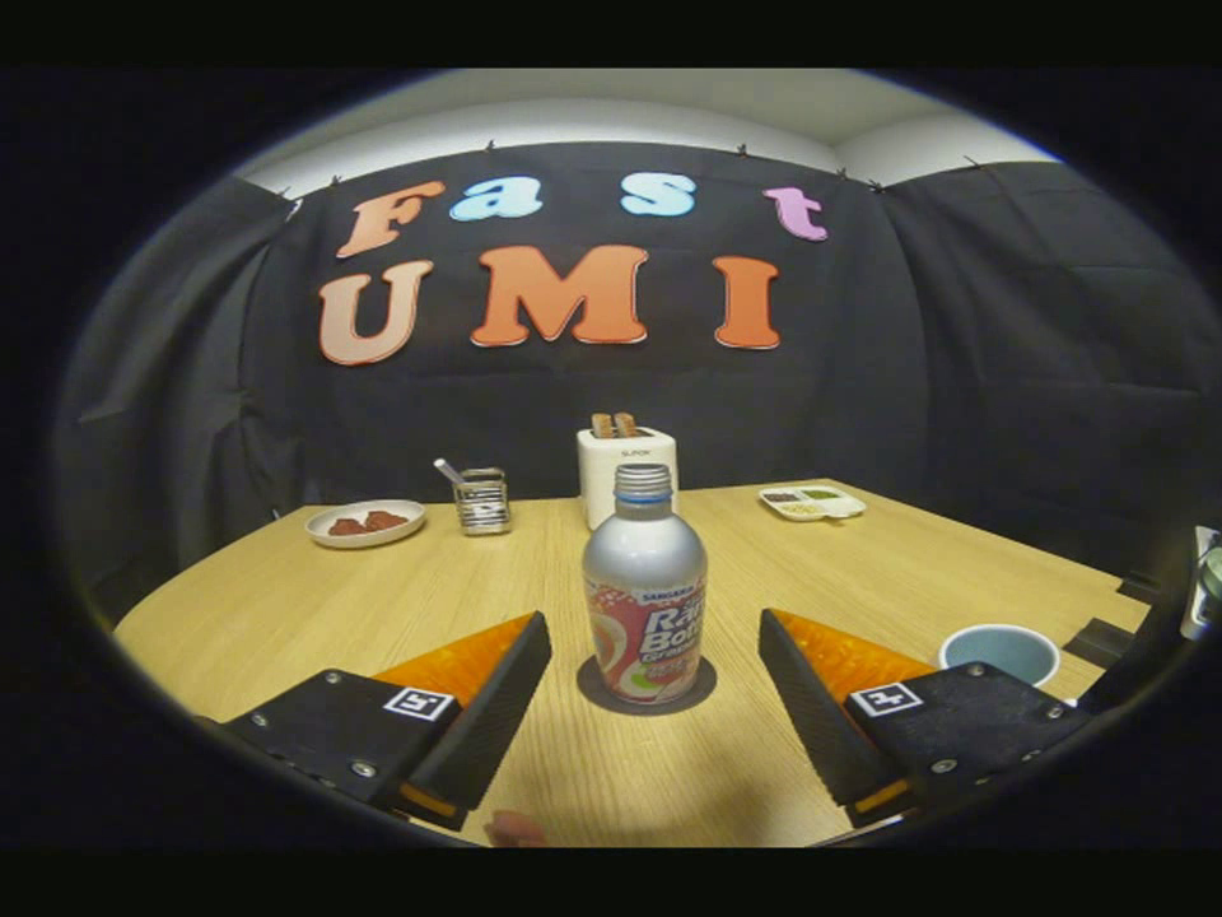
**Question:** How far into the scene is the table at pixel column 326, row 599, counting from the camera? Use a full sentence.
**Answer:** The estimated depth of the table at pixel column 326, row 599 from the camera is 322 millimeters.

**Question:** Of the small divided dish at pixel column 812, row 502 and the silver bottle at pixel column 644, row 589, which is a longer way from the camera? Use a full sentence.
**Answer:** Out of the small divided dish at pixel column 812, row 502 and the silver bottle at pixel column 644, row 589, the one further from the camera is the small divided dish.

**Question:** I'm wondering how far the metal holder at pixel column 481, row 499 is from the table at pixel column 326, row 599. Use a full sentence.
**Answer:** The actual distance between the table at pixel column 326, row 599 and the metal holder at pixel column 481, row 499 is close to 250 millimeters.

**Question:** 38 millimeters of clearance, enough for the silver bottle at pixel column 644, row 589?
**Answer:** No

**Question:** Which is more close to camera, the white toaster at pixel column 598, row 474 or the dark round coaster at pixel column 647, row 707? Use a full sentence.
**Answer:** Of the white toaster at pixel column 598, row 474 and the dark round coaster at pixel column 647, row 707, the one in front from the camera's view is the dark round coaster.

**Question:** Determine the distance from the small divided dish at pixel column 812, row 502 to the white toaster at pixel column 598, row 474. Use a full sentence.
**Answer:** Taking depth into account, the small divided dish at pixel column 812, row 502 and the white toaster at pixel column 598, row 474 are 330 millimeters apart.

**Question:** What's the z-distance of the metal holder at pixel column 481, row 499 from the camera? Use a full sentence.
**Answer:** Along the camera's viewing axis, the metal holder at pixel column 481, row 499 is 514 millimeters out.

